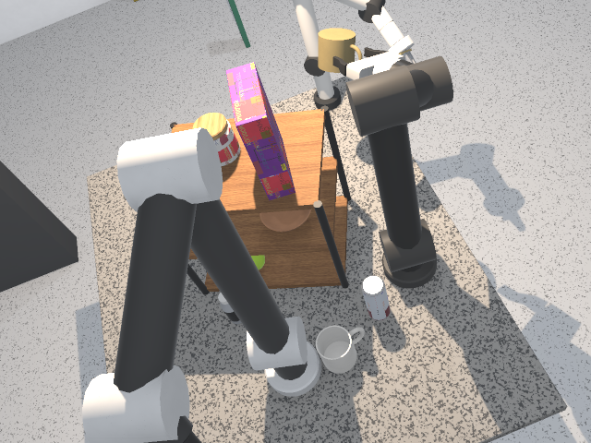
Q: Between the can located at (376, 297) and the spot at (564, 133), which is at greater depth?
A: The spot at (564, 133)
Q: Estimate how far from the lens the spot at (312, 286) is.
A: About 144 cm
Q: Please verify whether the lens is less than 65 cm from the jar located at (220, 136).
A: No
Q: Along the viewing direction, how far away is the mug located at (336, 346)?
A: About 133 cm
